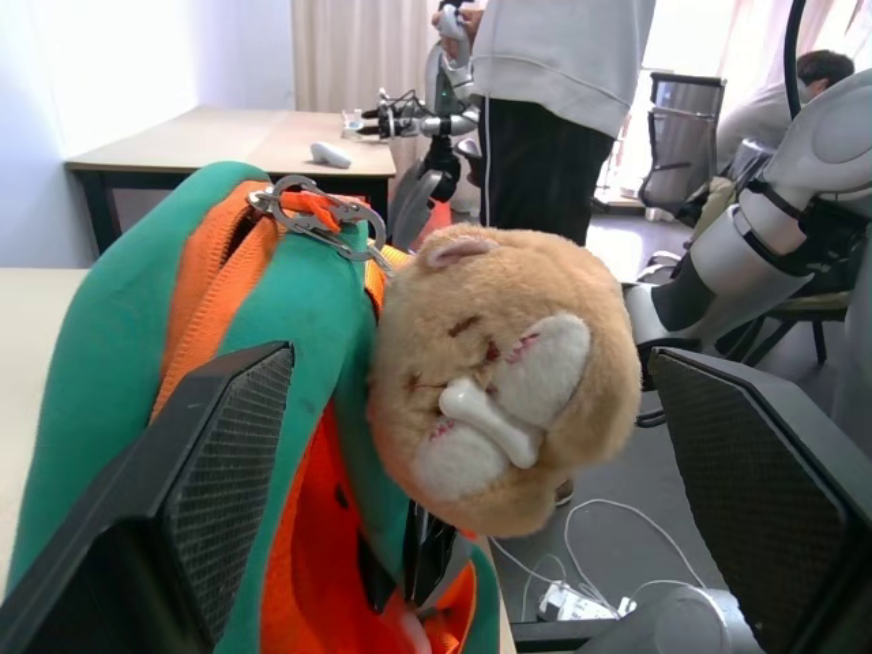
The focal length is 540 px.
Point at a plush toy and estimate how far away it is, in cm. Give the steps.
Location: (504, 384)
Endpoints: (490, 535), (521, 231)
Size in pixels = √((521 − 490)² + (535 − 231)²) = 306 px
True size ≈ 8.6 cm
Depth = focal length × true size ÷ size in pixels = 540 × 8.6 ÷ 306 = 15.2 cm
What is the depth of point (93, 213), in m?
1.022
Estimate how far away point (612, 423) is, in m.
0.136
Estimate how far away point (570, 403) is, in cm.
13.6
